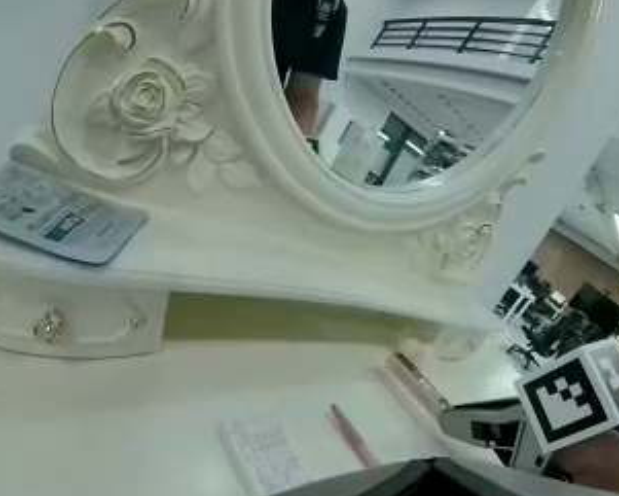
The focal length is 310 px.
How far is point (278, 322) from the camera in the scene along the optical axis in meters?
0.407

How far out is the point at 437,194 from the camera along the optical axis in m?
0.460

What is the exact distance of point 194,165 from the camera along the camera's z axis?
0.336 metres

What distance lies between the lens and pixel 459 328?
0.446m

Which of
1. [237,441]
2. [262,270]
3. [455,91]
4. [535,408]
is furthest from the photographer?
[455,91]

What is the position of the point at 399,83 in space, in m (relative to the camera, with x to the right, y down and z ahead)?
(1.216, -2.556, 4.525)

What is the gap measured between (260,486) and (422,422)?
0.712 feet

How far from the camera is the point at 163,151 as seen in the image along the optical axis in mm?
316

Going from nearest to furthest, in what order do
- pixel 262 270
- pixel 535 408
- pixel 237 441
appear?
pixel 535 408 < pixel 237 441 < pixel 262 270

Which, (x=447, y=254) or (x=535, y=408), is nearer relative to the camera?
(x=535, y=408)

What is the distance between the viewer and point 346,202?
40.2 cm

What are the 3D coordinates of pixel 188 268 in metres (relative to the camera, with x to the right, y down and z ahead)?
(-0.098, 0.014, 0.263)

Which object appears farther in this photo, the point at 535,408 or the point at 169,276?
the point at 169,276

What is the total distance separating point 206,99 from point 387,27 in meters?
5.737

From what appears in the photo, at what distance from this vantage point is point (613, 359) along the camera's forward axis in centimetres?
15.2

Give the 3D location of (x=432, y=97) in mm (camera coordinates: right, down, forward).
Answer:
(1592, -2199, 4111)

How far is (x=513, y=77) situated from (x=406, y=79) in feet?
5.705

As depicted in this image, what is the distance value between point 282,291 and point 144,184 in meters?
0.176

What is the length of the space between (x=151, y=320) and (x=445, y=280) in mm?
490

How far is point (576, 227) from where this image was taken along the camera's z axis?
3299mm

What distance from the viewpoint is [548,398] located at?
165 millimetres

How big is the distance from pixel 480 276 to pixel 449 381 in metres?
0.285

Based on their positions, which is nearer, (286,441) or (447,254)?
(286,441)
